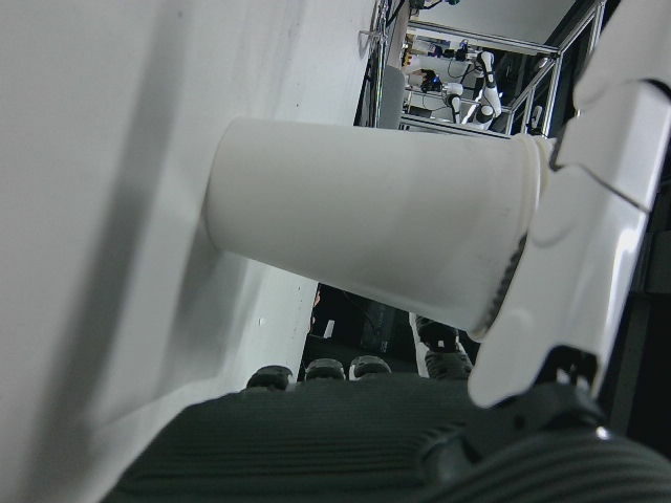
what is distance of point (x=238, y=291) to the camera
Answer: About 9.6 inches
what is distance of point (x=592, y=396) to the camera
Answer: About 2.8 inches
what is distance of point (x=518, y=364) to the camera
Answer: About 3.1 inches
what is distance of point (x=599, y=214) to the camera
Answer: About 3.1 inches
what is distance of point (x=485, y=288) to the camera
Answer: About 5.8 inches
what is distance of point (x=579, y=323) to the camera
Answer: About 3.0 inches
